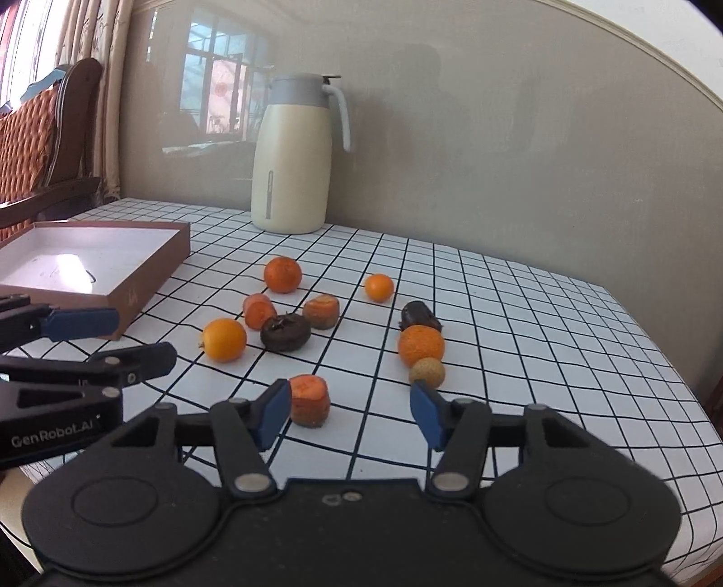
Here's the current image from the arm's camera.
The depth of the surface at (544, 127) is 471 millimeters.
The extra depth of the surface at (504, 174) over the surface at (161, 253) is 203 millimeters.
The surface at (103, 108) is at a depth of 568 millimeters.
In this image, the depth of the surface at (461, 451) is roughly 68 millimeters.
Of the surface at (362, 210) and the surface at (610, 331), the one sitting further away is the surface at (362, 210).
